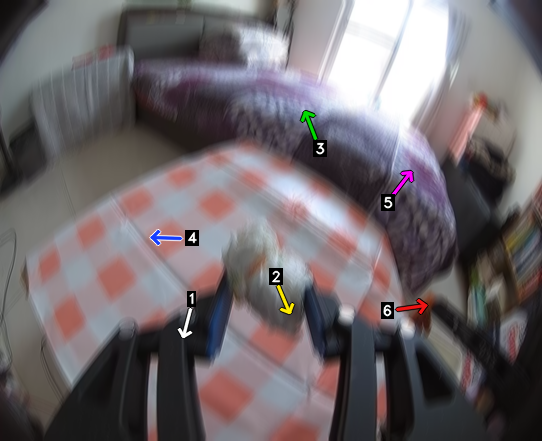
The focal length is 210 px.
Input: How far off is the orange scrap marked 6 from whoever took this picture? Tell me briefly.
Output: Estimated at 153 millimetres.
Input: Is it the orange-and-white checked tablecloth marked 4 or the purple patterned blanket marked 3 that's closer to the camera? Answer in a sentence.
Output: The orange-and-white checked tablecloth is closest.
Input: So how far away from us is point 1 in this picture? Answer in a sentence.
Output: It's roughly 64 millimetres from the lens.
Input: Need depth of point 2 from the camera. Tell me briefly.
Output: 99 millimetres, roughly.
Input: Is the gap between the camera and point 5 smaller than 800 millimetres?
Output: Yep
